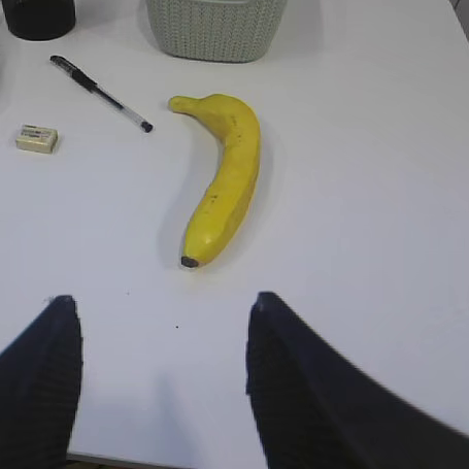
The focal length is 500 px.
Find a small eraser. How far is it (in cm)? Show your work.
Location: (37, 139)
Endpoints: (19, 136), (56, 142)
Size in the image = √((56 − 19)² + (142 − 136)²) = 37 px
Actual size ≈ 3.3 cm
Depth = focal length × actual size ÷ size in the image = 500 × 3.3 ÷ 37 = 44.6 cm
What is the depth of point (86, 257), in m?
0.390
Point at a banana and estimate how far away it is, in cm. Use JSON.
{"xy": [228, 118], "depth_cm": 44.3}
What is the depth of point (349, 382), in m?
0.079
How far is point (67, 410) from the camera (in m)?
0.103
